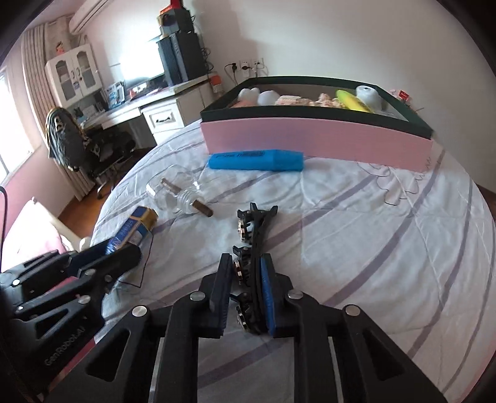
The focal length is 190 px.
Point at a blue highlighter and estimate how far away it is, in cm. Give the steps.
Position in the image: (266, 160)
Opposite edges: (255, 170), (256, 150)
Span in pixels = √((256 − 255)² + (170 − 150)²) = 20 px
True span ≈ 2.1 cm
Depth = focal length × true span ÷ span in pixels = 190 × 2.1 ÷ 20 = 19.9 cm
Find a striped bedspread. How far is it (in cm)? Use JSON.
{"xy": [400, 244], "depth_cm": 10.8}
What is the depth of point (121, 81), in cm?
132.5
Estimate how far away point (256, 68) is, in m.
1.066
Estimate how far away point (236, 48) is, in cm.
97.5
